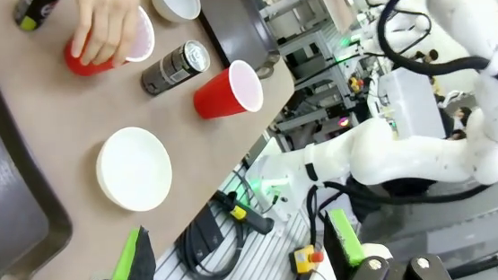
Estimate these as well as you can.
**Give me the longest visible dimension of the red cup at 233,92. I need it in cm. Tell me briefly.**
I'd say 12.6 cm.

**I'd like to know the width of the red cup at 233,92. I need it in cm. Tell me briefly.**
The red cup at 233,92: about 7.8 cm.

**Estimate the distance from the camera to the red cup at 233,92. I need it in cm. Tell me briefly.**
About 54.1 cm from the camera.

